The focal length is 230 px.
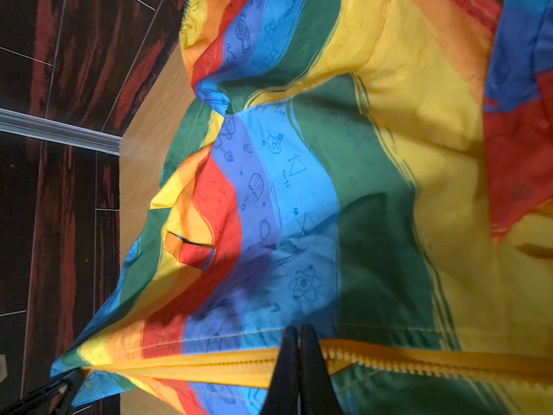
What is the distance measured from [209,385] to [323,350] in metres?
0.088

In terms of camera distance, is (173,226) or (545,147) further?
(173,226)

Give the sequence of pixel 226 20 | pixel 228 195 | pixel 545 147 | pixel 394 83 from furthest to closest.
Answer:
pixel 226 20, pixel 228 195, pixel 394 83, pixel 545 147

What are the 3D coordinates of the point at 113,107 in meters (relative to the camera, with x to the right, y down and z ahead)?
(-0.421, -0.245, 0.644)

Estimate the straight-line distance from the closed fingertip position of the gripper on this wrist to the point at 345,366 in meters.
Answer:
0.026

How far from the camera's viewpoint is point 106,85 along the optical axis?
1.881ft

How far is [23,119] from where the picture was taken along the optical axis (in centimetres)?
63.4

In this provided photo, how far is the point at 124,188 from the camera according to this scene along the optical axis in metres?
0.656

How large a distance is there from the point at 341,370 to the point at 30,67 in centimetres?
73.4

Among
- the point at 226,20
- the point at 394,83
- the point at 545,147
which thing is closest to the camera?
the point at 545,147

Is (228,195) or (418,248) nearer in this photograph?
(418,248)

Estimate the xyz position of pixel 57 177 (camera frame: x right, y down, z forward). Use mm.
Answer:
(-576, -74, 673)

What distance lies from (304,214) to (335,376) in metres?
0.089

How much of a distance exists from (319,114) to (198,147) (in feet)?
0.778

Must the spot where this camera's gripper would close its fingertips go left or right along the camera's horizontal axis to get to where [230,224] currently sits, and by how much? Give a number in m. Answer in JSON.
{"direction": "left", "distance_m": 0.050}

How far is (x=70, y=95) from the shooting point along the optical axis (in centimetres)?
58.8

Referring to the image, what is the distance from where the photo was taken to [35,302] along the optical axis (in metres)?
0.585

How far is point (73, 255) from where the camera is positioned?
0.650 meters

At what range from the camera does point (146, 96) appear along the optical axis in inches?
22.46

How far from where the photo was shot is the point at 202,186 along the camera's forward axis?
9.90 inches

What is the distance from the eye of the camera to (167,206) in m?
0.318

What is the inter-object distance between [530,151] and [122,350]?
0.293 m

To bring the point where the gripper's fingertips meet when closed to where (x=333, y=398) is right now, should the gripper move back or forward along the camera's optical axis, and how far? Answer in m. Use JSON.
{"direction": "back", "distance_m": 0.035}

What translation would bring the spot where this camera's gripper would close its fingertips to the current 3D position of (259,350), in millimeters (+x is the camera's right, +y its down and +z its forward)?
(-16, 18, 25)

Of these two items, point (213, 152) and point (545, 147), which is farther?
point (213, 152)

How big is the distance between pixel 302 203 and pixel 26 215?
30.02 inches

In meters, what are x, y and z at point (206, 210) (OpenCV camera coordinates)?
(-0.071, 0.002, 0.249)
